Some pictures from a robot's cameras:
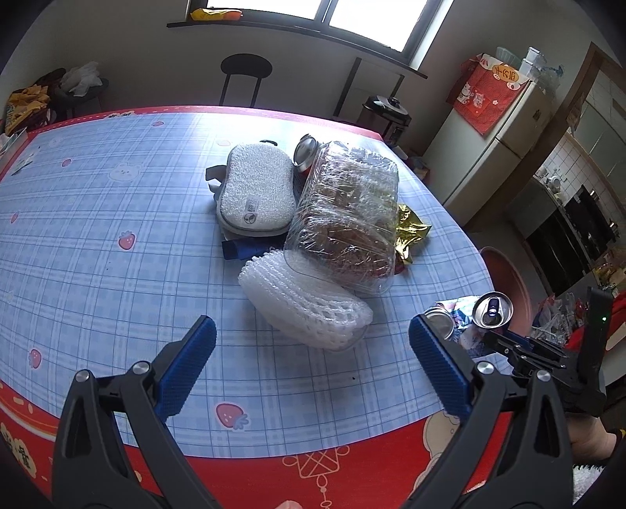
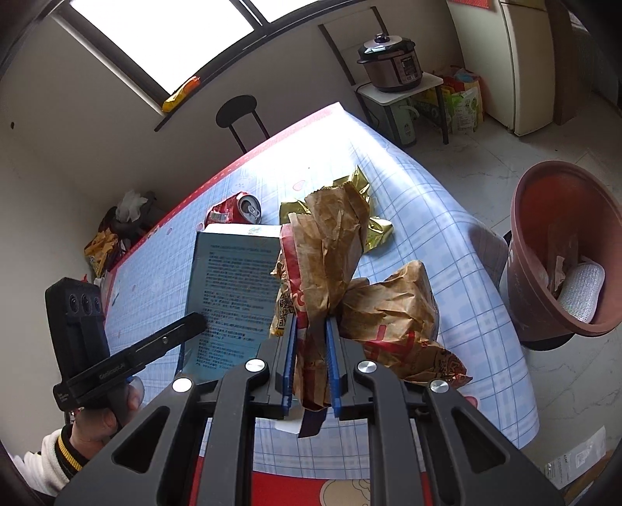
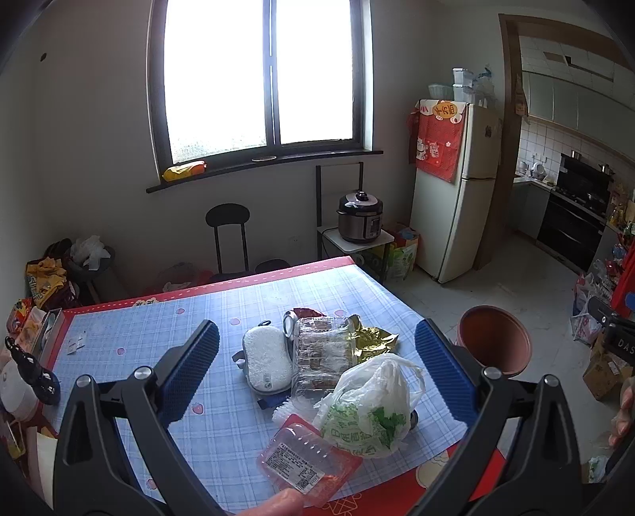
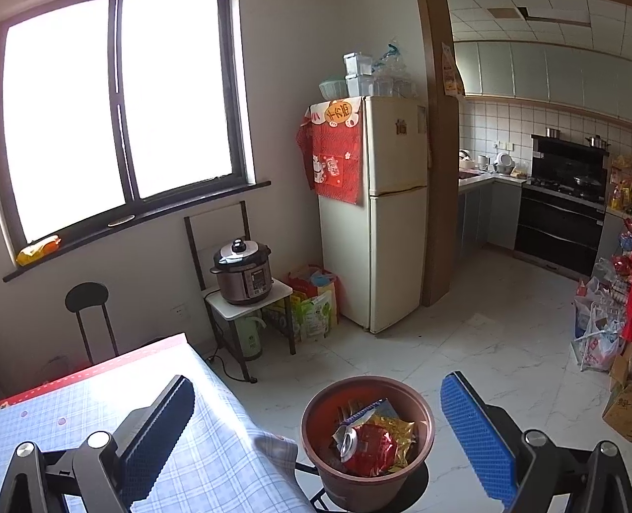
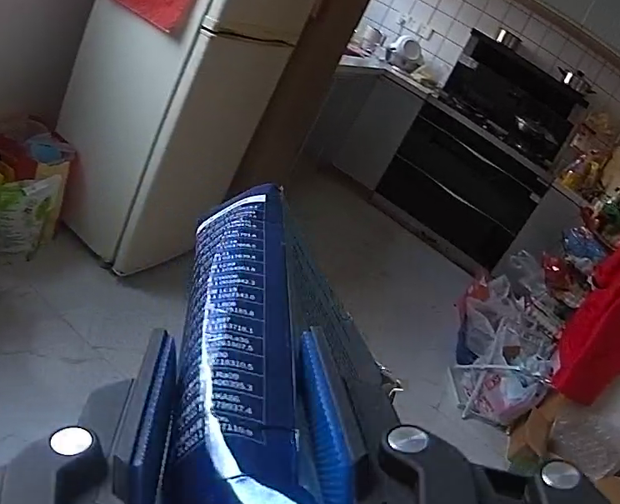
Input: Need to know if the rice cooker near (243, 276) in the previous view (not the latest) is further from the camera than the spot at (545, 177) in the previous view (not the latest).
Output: nope
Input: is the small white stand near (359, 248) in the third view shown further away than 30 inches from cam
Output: yep
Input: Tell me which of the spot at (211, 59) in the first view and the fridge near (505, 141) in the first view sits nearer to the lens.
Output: the spot at (211, 59) in the first view
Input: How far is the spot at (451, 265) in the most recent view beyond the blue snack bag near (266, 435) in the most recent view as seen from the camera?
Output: 117.4 inches
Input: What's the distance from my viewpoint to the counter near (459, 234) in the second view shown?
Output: 7.1 inches
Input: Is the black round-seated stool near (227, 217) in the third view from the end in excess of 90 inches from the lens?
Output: nope
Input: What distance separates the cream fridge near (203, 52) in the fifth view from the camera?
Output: 48.2 inches
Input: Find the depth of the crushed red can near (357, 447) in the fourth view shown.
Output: 17.9 inches
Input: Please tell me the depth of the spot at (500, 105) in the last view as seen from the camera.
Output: 120.7 inches
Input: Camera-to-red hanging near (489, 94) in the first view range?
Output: 38.3 inches
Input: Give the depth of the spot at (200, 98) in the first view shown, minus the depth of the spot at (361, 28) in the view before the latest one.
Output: -26.1 inches
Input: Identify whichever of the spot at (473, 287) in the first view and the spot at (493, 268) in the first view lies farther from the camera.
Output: the spot at (493, 268) in the first view
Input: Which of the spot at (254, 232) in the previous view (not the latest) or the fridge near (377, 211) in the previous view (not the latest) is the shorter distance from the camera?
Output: the fridge near (377, 211) in the previous view (not the latest)
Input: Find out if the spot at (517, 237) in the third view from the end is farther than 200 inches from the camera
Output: nope
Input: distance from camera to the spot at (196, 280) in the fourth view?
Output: 64.0 inches
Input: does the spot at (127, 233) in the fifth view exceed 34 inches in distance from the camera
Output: yep
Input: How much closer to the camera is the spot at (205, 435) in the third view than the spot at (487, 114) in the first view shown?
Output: 28.0 inches
